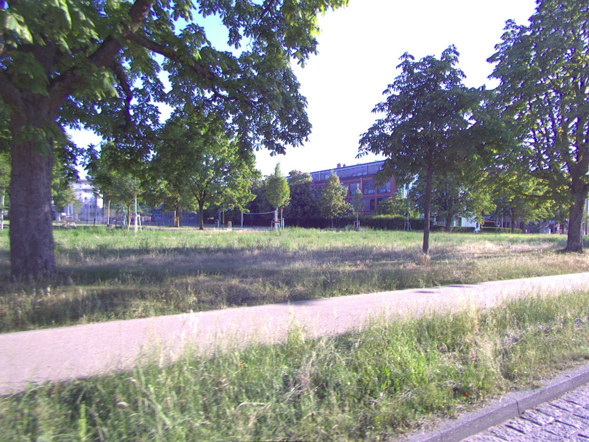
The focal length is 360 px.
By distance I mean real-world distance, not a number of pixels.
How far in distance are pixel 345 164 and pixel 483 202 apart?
113 feet

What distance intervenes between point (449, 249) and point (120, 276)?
1318cm

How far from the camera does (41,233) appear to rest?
19.8ft

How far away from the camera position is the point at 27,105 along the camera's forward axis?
5.79 metres

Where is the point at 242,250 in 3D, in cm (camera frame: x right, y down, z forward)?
(-172, 93, 1186)

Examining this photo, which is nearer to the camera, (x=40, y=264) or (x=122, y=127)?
(x=40, y=264)

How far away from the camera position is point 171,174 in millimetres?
9676

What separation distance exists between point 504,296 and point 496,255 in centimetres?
823

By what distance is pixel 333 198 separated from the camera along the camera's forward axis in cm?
5671

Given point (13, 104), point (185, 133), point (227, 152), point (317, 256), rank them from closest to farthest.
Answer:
point (13, 104) → point (185, 133) → point (317, 256) → point (227, 152)

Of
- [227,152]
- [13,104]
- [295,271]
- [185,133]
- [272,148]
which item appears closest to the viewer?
[13,104]

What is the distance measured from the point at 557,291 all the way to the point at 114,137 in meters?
10.4

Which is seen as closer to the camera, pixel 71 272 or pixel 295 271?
pixel 71 272

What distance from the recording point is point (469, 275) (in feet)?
30.0

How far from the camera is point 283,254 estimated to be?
11233mm

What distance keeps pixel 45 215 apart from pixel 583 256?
16558 millimetres

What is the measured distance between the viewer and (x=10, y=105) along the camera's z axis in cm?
566

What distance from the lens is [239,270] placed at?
739 centimetres

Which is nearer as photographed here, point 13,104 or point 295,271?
point 13,104

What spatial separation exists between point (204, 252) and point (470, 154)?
7.83 metres

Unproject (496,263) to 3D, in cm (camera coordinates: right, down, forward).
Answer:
(588, 120, 1076)

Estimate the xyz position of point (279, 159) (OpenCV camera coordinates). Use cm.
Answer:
(-125, -489, 3017)

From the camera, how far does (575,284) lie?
270 inches
